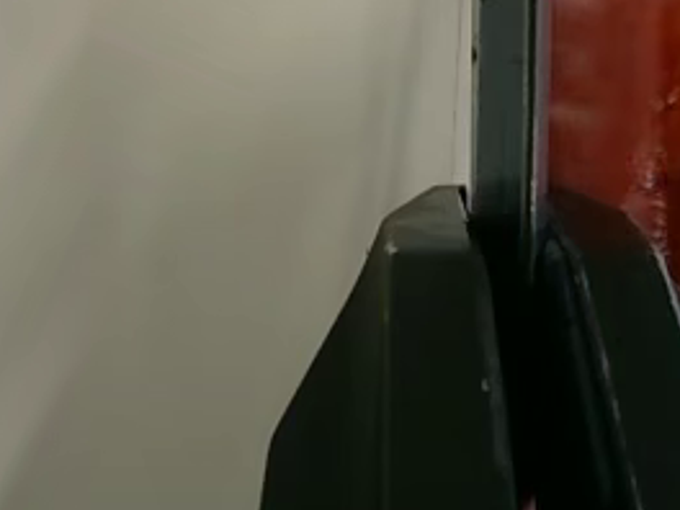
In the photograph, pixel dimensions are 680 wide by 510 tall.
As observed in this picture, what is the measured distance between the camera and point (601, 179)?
4.16 inches

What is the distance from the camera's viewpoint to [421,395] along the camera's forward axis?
6.4cm

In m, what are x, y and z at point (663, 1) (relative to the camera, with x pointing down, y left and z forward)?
(-0.026, -0.033, 0.100)

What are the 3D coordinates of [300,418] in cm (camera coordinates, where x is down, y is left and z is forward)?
(1.1, 0.3, 7.0)

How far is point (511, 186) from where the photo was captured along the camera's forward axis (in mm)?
80

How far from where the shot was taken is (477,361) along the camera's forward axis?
6.6cm

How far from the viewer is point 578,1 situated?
99 mm

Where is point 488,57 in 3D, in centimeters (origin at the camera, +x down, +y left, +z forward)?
(-1.6, -1.2, 8.3)

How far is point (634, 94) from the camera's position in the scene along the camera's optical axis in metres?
0.103

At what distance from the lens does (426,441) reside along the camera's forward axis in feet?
0.201

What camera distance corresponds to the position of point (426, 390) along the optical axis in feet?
0.211

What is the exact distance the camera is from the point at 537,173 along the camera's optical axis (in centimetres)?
8.1
